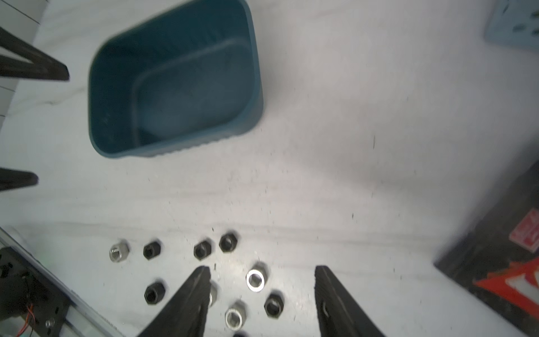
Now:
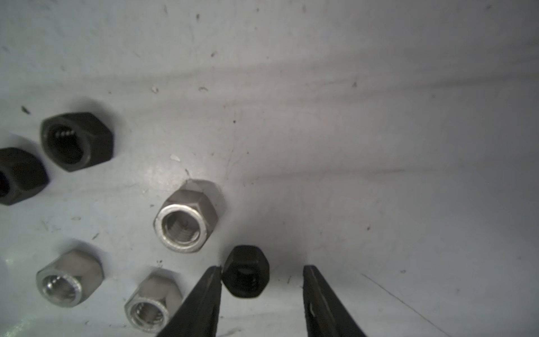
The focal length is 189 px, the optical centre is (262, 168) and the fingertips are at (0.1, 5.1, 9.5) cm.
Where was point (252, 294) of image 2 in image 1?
[276, 316]
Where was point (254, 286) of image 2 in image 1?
[279, 313]
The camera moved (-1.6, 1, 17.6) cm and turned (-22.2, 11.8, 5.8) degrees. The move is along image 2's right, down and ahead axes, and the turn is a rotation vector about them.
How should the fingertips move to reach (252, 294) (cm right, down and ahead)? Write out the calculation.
Match in image 1: (276, 316)
Lens distortion: small, but non-square pixels can throw off triangulation
Depth by eye ≈ 8.9 cm
Right of the camera ≈ -0.5 cm
Down from the camera ≈ 5.6 cm
From the fingertips = (right, down, depth) − fingertips = (-0.5, 5.6, 8.9) − (0.1, 5.1, 9.5) = (-0.6, 0.5, -0.6) cm
Between the fingers? yes
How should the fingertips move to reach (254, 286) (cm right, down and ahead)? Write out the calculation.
Match in image 1: (279, 313)
Lens distortion: small, but non-square pixels can throw off triangulation
Depth by eye ≈ 9.0 cm
Right of the camera ≈ -0.4 cm
Down from the camera ≈ 5.2 cm
From the fingertips = (right, down, depth) − fingertips = (-0.4, 5.2, 9.0) − (0.1, 5.1, 9.5) = (-0.5, 0.1, -0.5) cm
Between the fingers? yes
